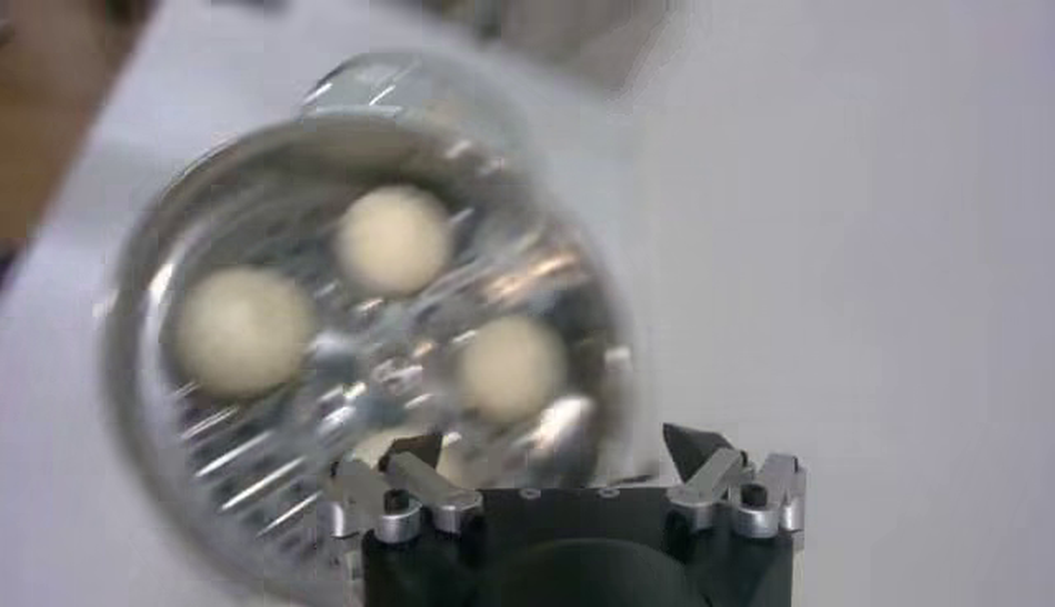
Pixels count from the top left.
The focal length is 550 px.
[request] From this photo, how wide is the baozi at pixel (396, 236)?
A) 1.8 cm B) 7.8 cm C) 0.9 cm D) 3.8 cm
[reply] B) 7.8 cm
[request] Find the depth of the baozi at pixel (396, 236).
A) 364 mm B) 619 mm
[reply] A) 364 mm
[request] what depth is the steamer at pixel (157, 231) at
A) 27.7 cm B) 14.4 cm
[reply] A) 27.7 cm
